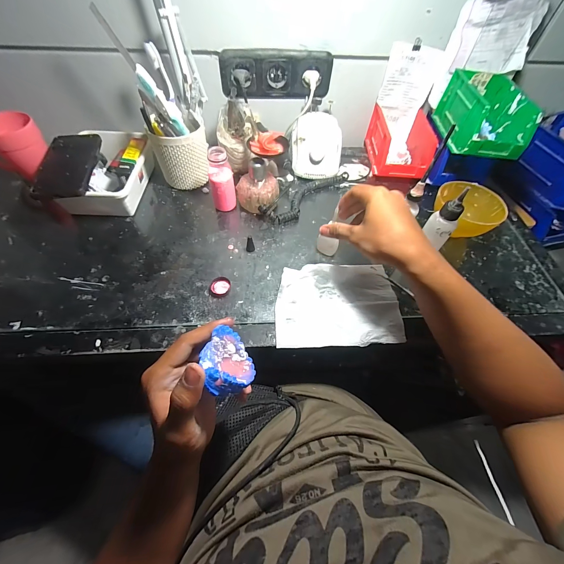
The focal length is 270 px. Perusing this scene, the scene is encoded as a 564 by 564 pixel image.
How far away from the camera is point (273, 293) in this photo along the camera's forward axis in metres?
0.415

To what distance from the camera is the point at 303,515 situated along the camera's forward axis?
0.819 ft

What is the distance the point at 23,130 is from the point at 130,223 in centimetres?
23.2

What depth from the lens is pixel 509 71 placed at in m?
0.486

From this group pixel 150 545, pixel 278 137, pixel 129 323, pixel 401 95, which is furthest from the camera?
pixel 401 95

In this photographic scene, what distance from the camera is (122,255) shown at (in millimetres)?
440

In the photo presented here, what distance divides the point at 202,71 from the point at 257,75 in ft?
0.346

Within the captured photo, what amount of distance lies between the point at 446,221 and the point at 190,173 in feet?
1.430

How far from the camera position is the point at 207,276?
42.9cm

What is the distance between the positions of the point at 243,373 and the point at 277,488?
0.432 feet

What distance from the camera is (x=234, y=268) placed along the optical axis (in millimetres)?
439

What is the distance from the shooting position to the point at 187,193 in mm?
528

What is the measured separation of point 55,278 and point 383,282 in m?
0.502

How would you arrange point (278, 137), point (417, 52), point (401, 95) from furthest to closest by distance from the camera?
point (401, 95) > point (417, 52) > point (278, 137)

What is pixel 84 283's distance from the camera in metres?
0.406

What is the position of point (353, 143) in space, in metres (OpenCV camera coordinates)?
(0.176, -0.343, 0.666)

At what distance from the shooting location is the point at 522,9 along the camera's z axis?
446 millimetres

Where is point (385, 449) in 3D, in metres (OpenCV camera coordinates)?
(0.124, 0.201, 0.327)

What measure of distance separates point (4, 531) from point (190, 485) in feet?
2.985

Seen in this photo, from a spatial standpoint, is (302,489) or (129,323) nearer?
(302,489)

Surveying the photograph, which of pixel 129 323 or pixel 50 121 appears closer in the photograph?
pixel 129 323

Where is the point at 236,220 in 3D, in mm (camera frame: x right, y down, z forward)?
(-84, -114, 498)

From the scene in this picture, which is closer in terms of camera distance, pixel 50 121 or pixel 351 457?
pixel 351 457
